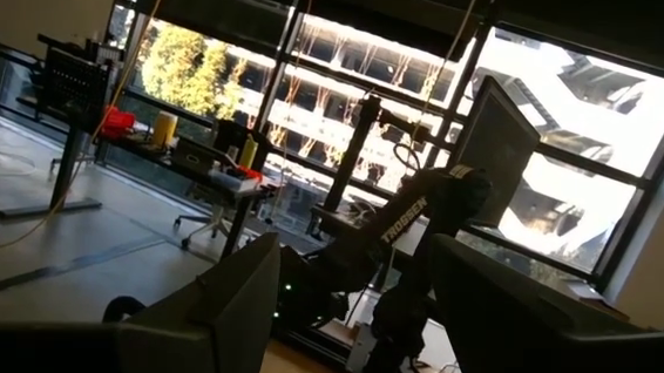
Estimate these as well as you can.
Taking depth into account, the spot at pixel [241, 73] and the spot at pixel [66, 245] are 203cm apart.
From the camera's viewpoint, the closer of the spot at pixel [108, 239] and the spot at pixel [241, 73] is the spot at pixel [108, 239].
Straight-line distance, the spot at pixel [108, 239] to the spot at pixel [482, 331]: 297cm.
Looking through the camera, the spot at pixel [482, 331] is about 8cm away.
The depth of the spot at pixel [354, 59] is 330cm.
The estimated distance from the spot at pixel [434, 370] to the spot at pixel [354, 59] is 292cm.
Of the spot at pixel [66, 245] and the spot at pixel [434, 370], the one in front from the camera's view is the spot at pixel [434, 370].
